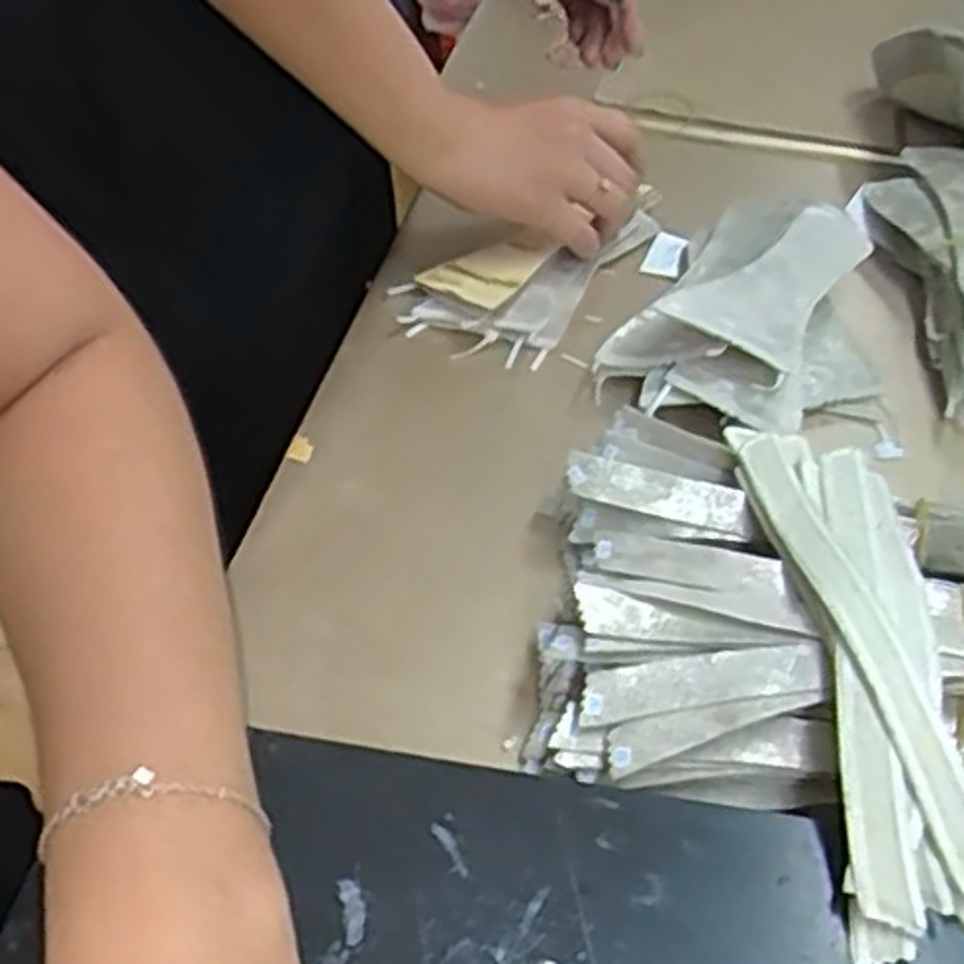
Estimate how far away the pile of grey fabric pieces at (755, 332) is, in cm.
56.3
